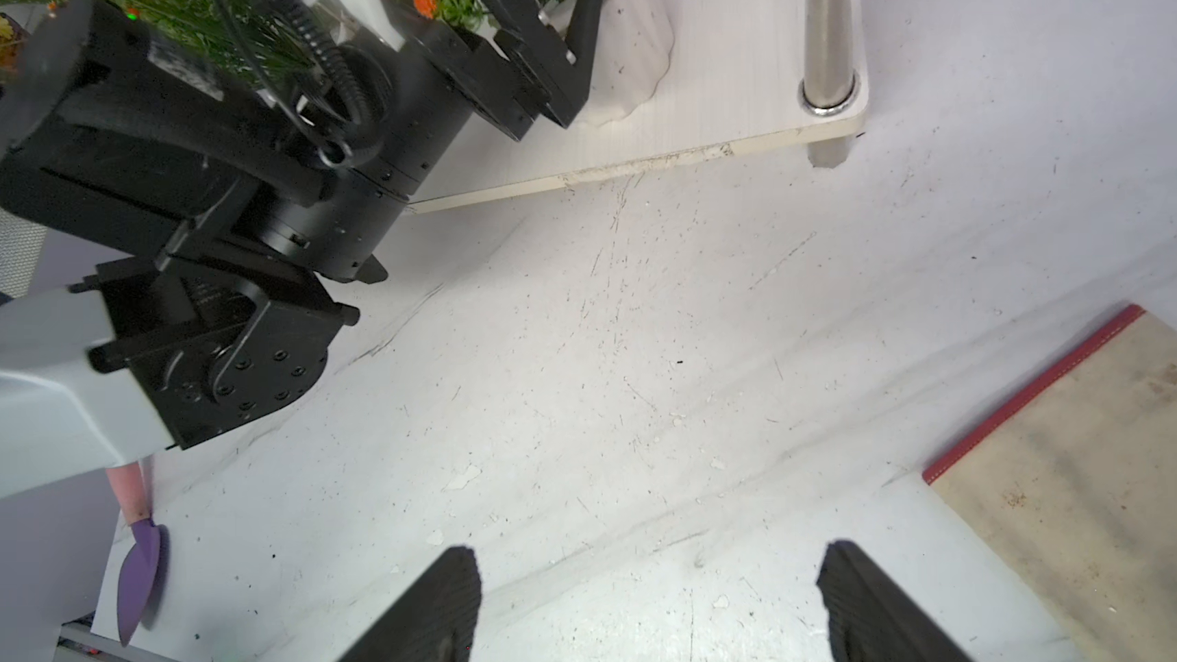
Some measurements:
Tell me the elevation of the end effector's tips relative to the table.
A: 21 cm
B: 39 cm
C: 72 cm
A: 21 cm
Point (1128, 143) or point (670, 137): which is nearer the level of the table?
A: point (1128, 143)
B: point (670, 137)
A: point (1128, 143)
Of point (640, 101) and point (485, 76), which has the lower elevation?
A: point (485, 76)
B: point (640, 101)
B: point (640, 101)
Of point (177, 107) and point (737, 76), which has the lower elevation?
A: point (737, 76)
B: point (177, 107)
A: point (737, 76)
